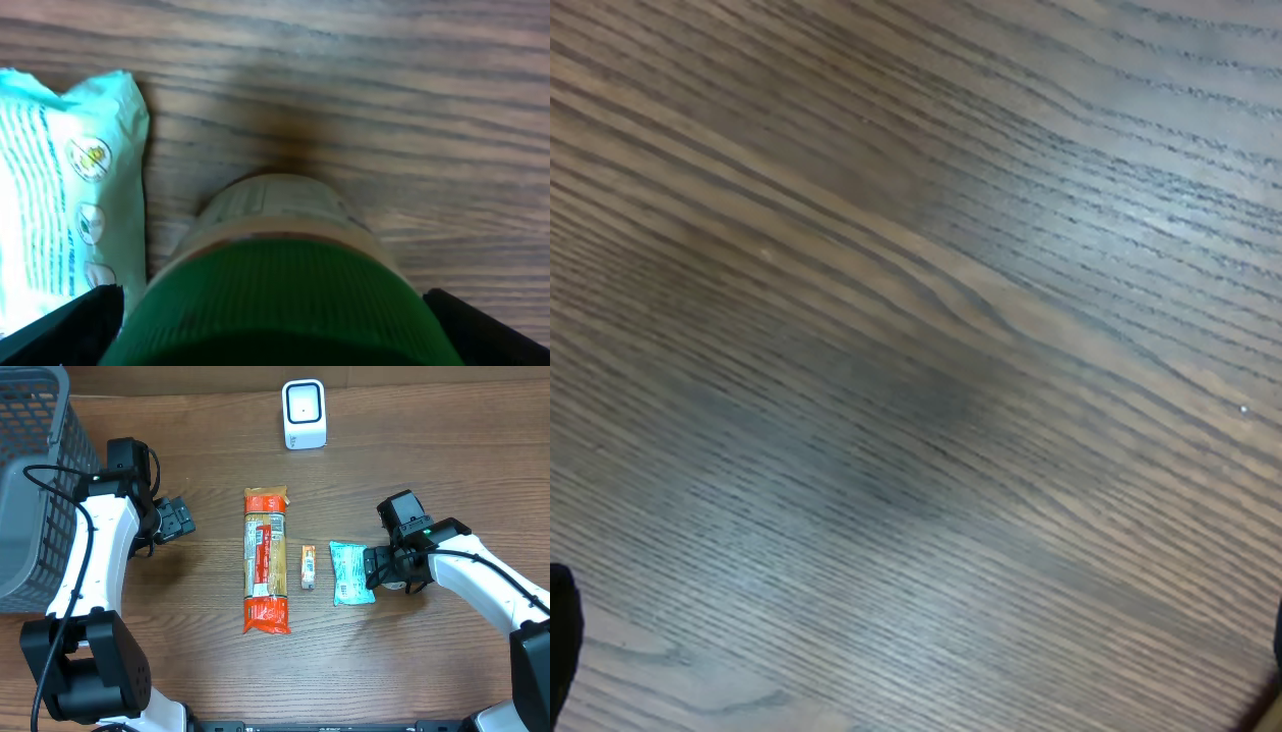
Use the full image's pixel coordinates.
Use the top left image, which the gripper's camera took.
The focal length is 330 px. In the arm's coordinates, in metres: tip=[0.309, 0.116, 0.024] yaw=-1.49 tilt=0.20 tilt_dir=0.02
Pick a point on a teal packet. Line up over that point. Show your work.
Teal packet: pixel (20, 184)
Spot straight below the gripper: (272, 255)
Offset right in the picture ≈ -0.075 m
Offset up in the picture ≈ 0.032 m
Picture right, in the arm's axes = (cos(yaw), sin(yaw)) = (cos(-1.49), sin(-1.49)) = (0.081, -0.997)
Picture up, in the arm's axes = (-sin(yaw), cos(yaw)) = (0.997, 0.081)
Move = offset right × picture right + offset up × picture up = -0.075 × (0.081, -0.997) + 0.032 × (0.997, 0.081) = (0.026, 0.077) m
Goal = tip + move = (0.309, 0.116) + (0.026, 0.077) = (0.335, 0.193) m
Distance to move = √(0.026² + 0.077²) = 0.081 m
Lined up before moving (within 0.02 m)? 0.081 ≥ 0.02, so no
